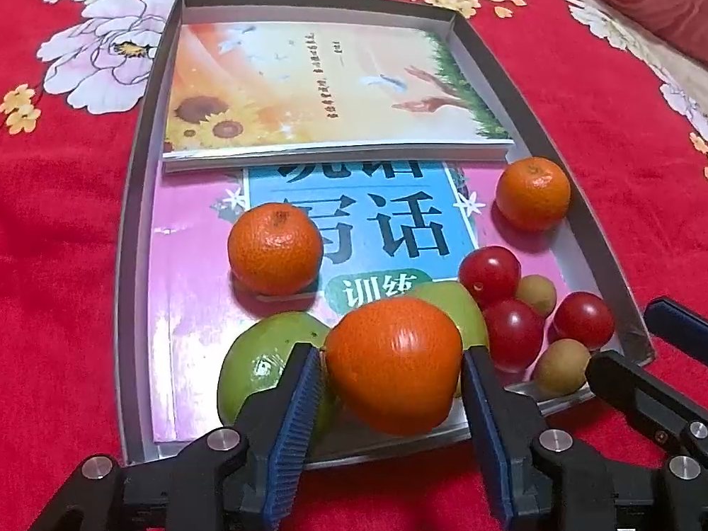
In image terms, the vertical direction the orange seen at (275, 249) must move to reach the green apple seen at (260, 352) is down.
The photo shows the metal tray seen at (582, 253), relative to the green apple, on the right.
Which way the metal tray seen at (582, 253) moves to reach the orange seen at (275, 249), left or right in the image: left.
The vertical direction in the picture that takes the green apple to the metal tray seen at (582, 253) is up.
